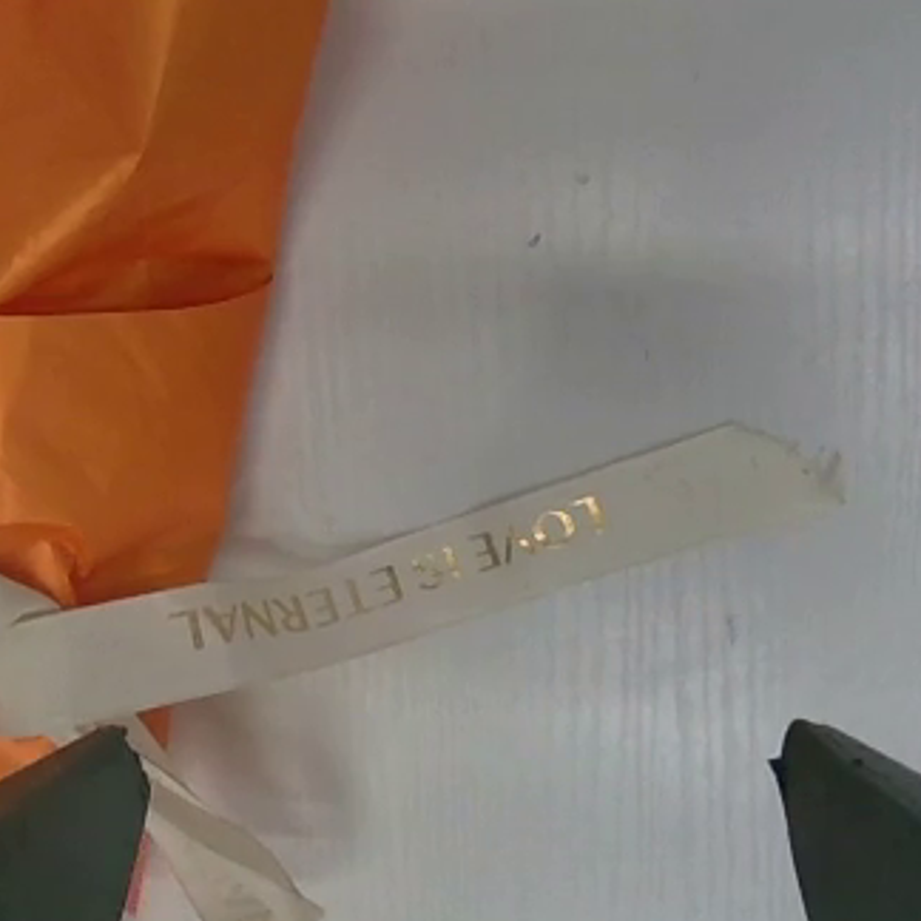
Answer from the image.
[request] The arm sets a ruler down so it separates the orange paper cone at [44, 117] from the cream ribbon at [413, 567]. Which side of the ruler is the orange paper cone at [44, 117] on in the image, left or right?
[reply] left
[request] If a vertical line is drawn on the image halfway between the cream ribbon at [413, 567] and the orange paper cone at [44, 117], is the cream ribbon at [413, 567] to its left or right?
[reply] right
